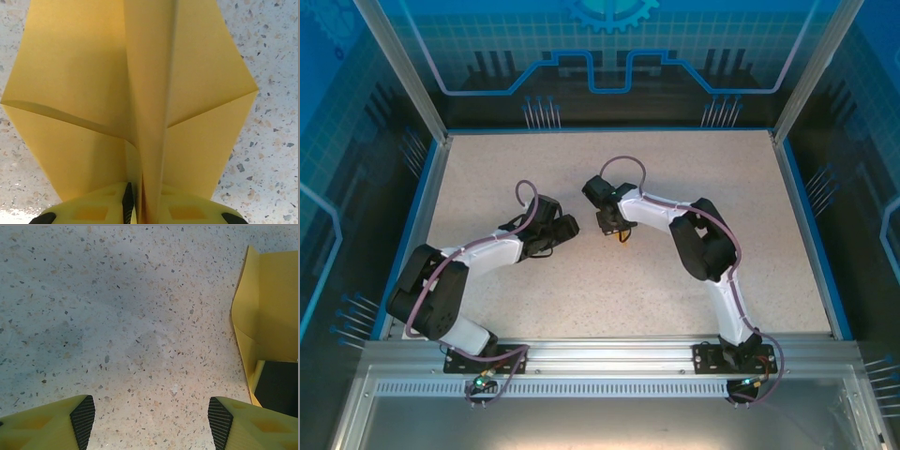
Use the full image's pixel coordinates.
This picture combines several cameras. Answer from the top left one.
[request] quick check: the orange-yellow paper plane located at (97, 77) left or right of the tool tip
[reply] left
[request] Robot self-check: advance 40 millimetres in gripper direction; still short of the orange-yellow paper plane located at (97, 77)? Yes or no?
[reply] no
